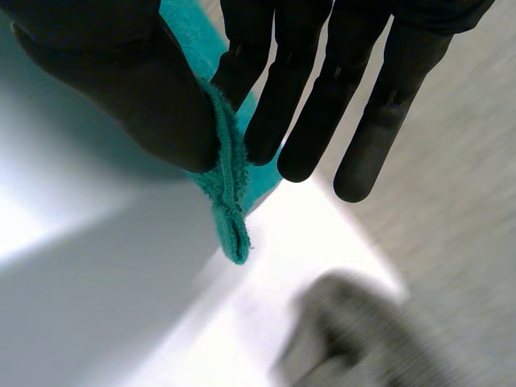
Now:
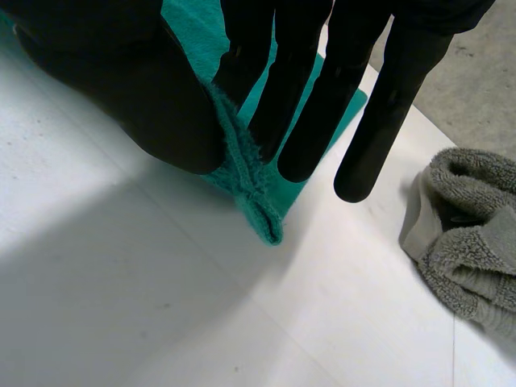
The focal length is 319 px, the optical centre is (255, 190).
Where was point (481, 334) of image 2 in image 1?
out of view
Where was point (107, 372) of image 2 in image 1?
out of view
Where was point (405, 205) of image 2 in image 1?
[287, 322]
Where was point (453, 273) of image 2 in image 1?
out of view
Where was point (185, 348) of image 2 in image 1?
out of view
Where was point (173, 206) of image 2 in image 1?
out of view
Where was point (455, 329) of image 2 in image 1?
out of view
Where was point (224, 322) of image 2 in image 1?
out of view
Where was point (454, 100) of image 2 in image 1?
[362, 200]
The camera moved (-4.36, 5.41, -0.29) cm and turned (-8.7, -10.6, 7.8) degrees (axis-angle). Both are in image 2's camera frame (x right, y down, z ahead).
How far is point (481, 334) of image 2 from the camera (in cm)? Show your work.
In image 1: out of view, so can't triangulate
Depth by eye ≈ 23.6 cm
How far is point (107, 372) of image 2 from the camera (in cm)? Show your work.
In image 1: out of view, so can't triangulate
Depth by eye ≈ 11.3 cm
